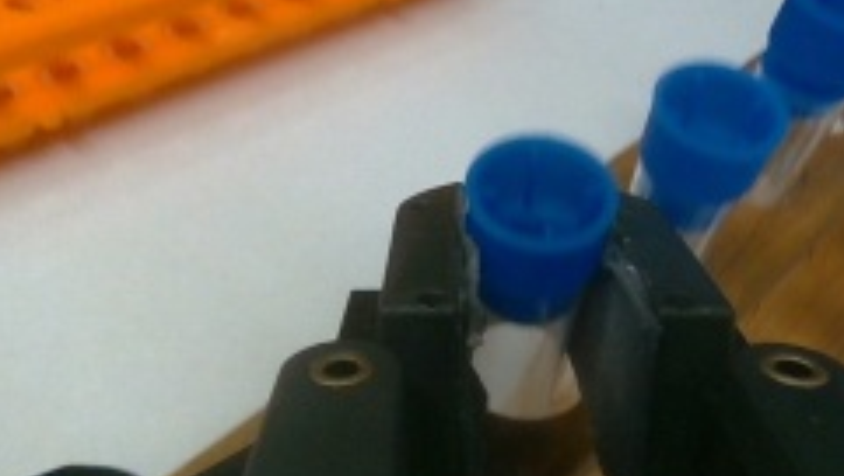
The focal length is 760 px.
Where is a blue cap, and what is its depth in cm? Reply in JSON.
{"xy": [537, 187], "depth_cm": 8.5}
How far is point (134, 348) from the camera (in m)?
0.207
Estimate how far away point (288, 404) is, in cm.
6.6
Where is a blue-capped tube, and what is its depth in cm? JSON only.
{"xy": [842, 12], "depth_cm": 10.9}
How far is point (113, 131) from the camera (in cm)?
26.7
